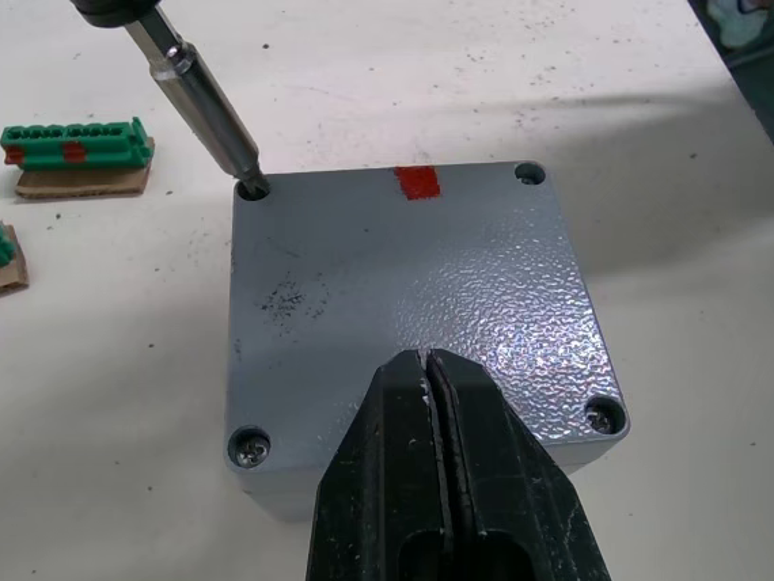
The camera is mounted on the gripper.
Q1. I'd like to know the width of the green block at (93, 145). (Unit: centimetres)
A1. 1.6cm

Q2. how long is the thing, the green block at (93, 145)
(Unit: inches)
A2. 1.9in

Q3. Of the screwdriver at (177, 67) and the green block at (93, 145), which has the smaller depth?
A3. the screwdriver

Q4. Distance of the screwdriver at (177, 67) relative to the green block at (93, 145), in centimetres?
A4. 12.1cm

